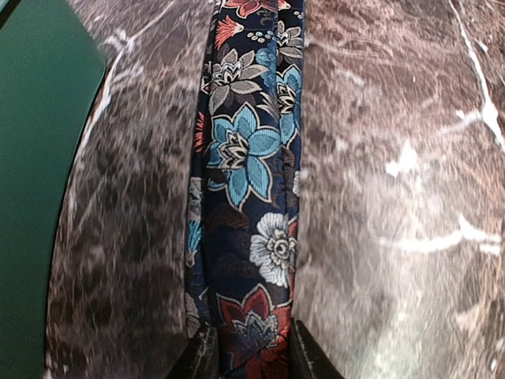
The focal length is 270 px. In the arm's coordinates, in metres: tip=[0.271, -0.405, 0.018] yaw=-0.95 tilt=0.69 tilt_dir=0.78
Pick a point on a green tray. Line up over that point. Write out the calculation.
Green tray: pixel (51, 62)
Where the gripper would land: (252, 334)
Gap right in the image ≈ -0.085 m
Gap up in the image ≈ 0.110 m
Image right, in the arm's axes = (cos(yaw), sin(yaw)) = (cos(-0.95), sin(-0.95)) = (0.582, -0.813)
Image up, in the arm's axes = (-sin(yaw), cos(yaw)) = (0.813, 0.582)
Move = gap right × image right + gap up × image up = -0.085 × (0.582, -0.813) + 0.110 × (0.813, 0.582) = (0.040, 0.133) m
Target = tip + move = (0.271, -0.405) + (0.040, 0.133) = (0.311, -0.272) m
Distance to move = √(0.040² + 0.133²) = 0.139 m
Already lined up (within 0.02 m)? 0.139 ≥ 0.02, so no
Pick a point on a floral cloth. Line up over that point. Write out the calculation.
Floral cloth: pixel (242, 207)
Where the gripper would land: (252, 334)
Gap right in the image ≈ -0.001 m
Gap up in the image ≈ 0.048 m
Image right, in the arm's axes = (cos(yaw), sin(yaw)) = (cos(-0.95), sin(-0.95)) = (0.582, -0.813)
Image up, in the arm's axes = (-sin(yaw), cos(yaw)) = (0.813, 0.582)
Move = gap right × image right + gap up × image up = -0.001 × (0.582, -0.813) + 0.048 × (0.813, 0.582) = (0.038, 0.029) m
Target = tip + move = (0.271, -0.405) + (0.038, 0.029) = (0.309, -0.376) m
Distance to move = √(0.038² + 0.029²) = 0.048 m
Already lined up (within 0.02 m)? 0.048 ≥ 0.02, so no
